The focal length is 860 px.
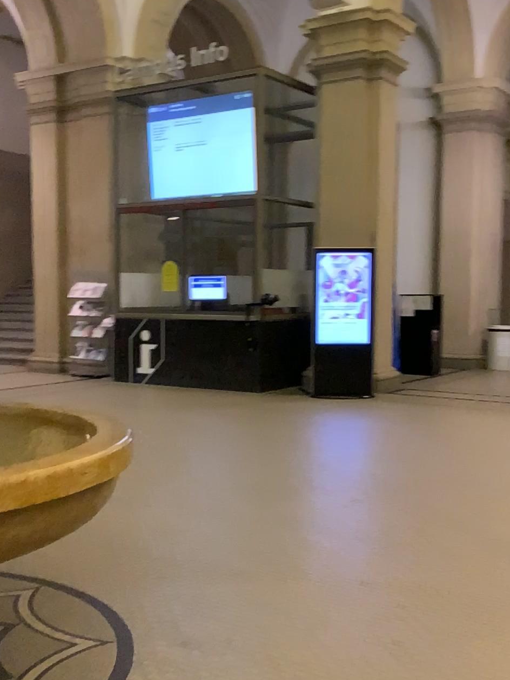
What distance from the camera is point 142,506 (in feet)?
16.1

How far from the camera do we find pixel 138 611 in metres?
3.40

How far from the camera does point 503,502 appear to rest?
5054 millimetres

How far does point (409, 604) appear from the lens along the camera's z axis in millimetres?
3529

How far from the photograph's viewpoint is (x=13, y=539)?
2397mm

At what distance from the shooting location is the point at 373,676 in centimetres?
287

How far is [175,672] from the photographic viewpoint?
2863 millimetres

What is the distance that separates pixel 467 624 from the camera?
332 centimetres

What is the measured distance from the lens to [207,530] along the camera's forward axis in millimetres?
4491
